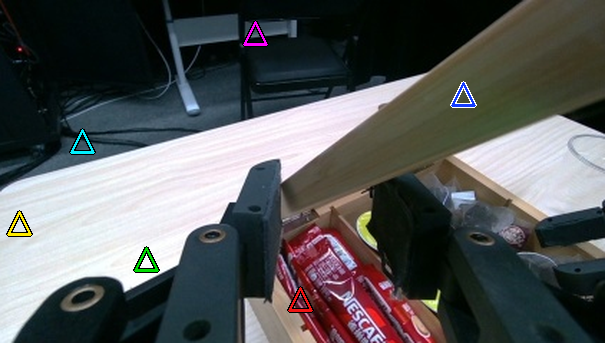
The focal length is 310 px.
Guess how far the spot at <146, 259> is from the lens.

Around 0.295m.

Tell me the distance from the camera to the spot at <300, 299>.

Around 0.204m.

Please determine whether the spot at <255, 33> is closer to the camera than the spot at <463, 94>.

Nope.

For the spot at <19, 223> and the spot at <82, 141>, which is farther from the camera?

The spot at <82, 141>.

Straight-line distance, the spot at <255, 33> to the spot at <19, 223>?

Around 1.901m.

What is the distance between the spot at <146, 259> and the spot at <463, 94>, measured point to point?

Around 0.316m.

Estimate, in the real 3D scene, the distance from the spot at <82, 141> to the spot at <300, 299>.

Around 1.692m.

